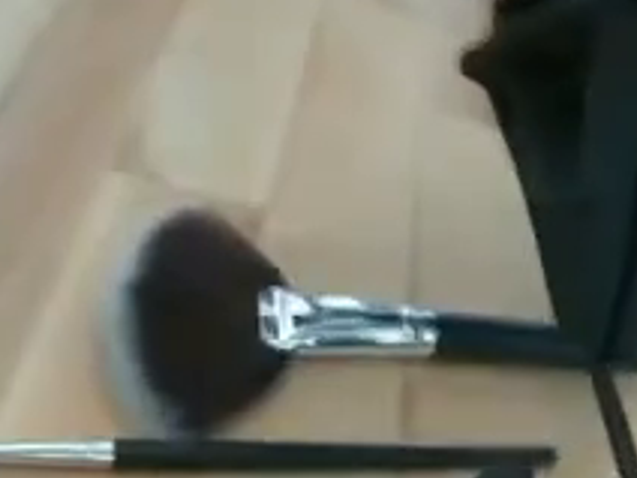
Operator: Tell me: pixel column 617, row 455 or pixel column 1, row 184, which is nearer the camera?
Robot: pixel column 617, row 455
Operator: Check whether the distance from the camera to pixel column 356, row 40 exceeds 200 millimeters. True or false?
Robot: true
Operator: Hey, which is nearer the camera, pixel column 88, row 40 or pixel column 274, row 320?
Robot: pixel column 274, row 320
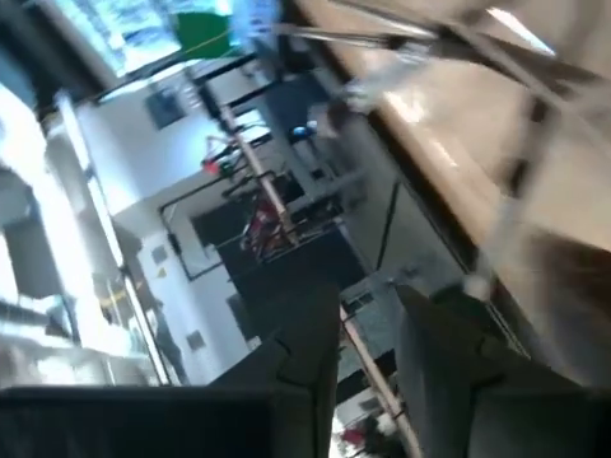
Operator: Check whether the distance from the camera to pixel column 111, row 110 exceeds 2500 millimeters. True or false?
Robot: true
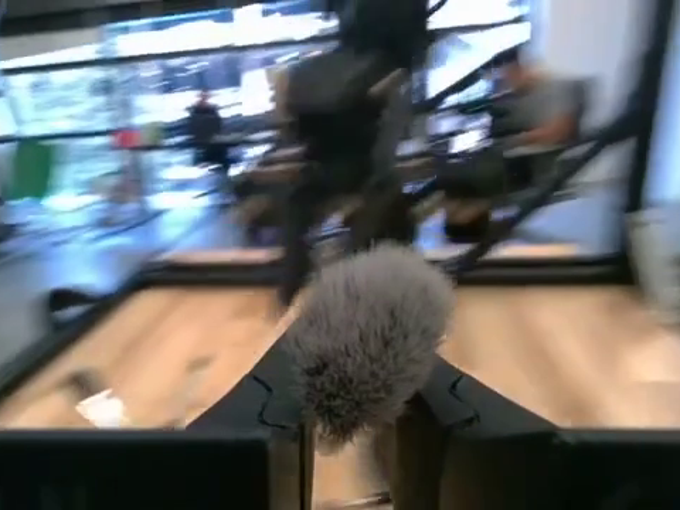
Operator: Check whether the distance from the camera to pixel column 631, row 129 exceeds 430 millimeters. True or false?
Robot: true
